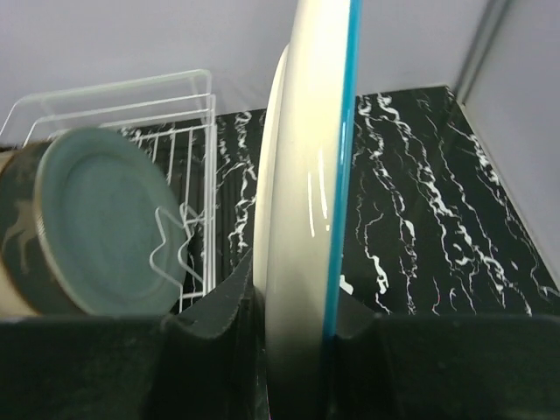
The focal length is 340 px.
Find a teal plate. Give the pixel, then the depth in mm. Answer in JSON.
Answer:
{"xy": [105, 219], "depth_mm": 341}

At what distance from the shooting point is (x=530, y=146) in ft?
1.511

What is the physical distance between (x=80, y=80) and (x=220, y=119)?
23.2cm

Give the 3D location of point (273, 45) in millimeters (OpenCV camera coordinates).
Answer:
(-16, -261, 531)

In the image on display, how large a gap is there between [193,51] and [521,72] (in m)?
0.472

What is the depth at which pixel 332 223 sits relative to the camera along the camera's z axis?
67 mm

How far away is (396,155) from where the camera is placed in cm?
54.5

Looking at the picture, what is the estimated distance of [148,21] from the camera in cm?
48.0

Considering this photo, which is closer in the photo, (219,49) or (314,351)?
(314,351)

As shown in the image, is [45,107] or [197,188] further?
[45,107]

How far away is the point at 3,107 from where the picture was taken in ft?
1.892

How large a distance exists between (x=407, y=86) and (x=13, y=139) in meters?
0.741

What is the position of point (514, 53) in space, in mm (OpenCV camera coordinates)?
(322, -223, 473)

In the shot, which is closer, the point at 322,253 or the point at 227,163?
the point at 322,253

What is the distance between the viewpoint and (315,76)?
2.67 inches

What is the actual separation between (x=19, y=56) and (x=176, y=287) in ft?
1.394

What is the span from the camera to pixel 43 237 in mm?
270

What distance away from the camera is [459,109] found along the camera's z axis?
1.917 feet
